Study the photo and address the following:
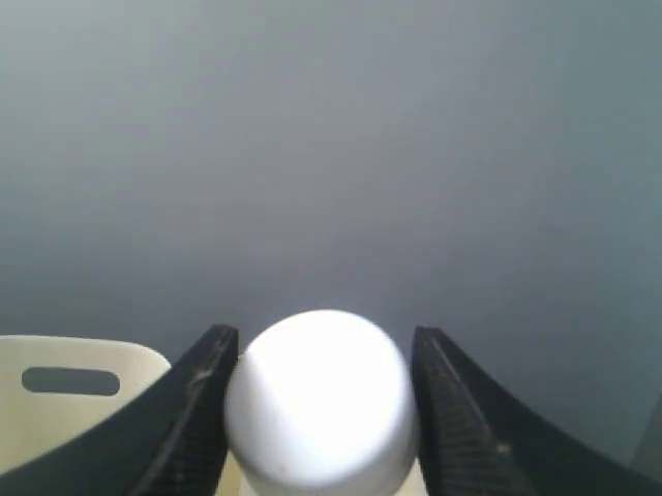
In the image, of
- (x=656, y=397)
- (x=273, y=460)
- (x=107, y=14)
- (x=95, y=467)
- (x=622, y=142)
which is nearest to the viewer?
(x=95, y=467)

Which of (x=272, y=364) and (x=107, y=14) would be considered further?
(x=107, y=14)

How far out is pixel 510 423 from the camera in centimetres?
7.8

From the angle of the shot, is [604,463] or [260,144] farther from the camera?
[260,144]

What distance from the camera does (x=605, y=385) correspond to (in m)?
0.85

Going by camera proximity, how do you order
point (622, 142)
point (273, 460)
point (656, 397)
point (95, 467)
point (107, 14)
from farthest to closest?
1. point (656, 397)
2. point (622, 142)
3. point (107, 14)
4. point (273, 460)
5. point (95, 467)

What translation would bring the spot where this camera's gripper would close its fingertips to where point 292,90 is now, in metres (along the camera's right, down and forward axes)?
(-0.049, -0.214, 0.563)

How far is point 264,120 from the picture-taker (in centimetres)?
69.6

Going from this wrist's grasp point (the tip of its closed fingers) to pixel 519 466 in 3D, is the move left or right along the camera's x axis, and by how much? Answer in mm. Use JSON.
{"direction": "right", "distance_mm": 25}

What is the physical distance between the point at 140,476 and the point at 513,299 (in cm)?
79.8

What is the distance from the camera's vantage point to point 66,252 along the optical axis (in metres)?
0.76

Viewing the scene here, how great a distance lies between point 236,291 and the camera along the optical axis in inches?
30.85

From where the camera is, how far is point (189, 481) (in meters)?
0.08

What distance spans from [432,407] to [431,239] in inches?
26.41

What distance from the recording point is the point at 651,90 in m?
0.69

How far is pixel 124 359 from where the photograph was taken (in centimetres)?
41.2

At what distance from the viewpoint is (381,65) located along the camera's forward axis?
674mm

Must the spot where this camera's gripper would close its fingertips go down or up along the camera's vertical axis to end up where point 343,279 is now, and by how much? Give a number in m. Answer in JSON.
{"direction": "down", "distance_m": 0.050}

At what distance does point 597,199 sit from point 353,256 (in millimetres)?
361

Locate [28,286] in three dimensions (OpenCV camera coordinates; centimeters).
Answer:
(-45.4, 9.1, 77.5)

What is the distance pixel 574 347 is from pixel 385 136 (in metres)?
0.46

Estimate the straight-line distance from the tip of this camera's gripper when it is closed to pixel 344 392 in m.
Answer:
0.02

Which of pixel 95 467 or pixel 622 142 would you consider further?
pixel 622 142

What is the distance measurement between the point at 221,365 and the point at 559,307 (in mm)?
801

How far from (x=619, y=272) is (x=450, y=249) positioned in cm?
26.2

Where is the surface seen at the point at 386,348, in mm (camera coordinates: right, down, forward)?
(12, 25, 106)

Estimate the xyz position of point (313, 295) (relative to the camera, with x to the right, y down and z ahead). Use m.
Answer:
(-0.024, 0.106, 0.787)
